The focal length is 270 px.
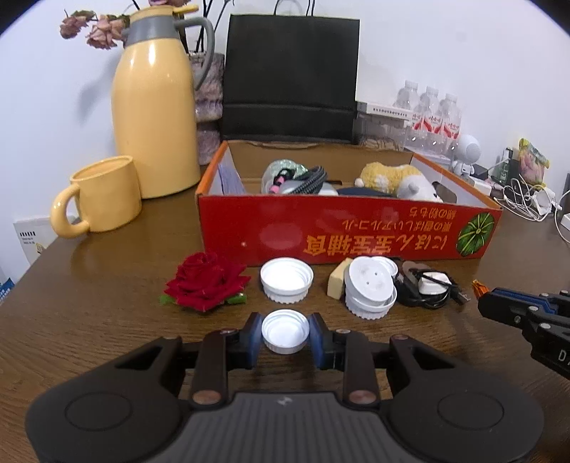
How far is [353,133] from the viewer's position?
1.600 feet

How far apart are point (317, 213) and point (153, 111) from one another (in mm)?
284

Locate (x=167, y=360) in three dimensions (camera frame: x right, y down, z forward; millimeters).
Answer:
(-39, 34, 77)

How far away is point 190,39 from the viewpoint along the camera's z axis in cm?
39.8

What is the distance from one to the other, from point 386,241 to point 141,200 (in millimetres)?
353

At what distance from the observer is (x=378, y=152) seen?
0.405 metres

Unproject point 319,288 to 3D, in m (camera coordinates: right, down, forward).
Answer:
(0.029, 0.026, 0.218)

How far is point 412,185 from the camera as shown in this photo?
0.971 ft

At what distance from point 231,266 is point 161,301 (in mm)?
68

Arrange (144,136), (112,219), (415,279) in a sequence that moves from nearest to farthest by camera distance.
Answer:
1. (415,279)
2. (112,219)
3. (144,136)

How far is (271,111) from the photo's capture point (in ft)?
1.489

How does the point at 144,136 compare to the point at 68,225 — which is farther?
the point at 144,136

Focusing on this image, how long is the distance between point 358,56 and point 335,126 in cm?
22.6

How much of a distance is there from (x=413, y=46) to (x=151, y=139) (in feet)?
2.061

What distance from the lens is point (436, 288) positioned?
18.9cm

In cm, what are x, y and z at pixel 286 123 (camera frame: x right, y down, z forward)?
(0.3, -26.0, 46.8)

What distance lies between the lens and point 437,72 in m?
0.470

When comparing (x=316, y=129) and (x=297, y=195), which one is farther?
(x=316, y=129)

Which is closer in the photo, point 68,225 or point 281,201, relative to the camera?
point 281,201

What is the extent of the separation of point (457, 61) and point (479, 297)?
69.4 cm

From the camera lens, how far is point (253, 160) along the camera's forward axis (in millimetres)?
396

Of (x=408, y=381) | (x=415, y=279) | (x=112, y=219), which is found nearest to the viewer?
(x=408, y=381)

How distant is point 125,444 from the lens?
3.7cm
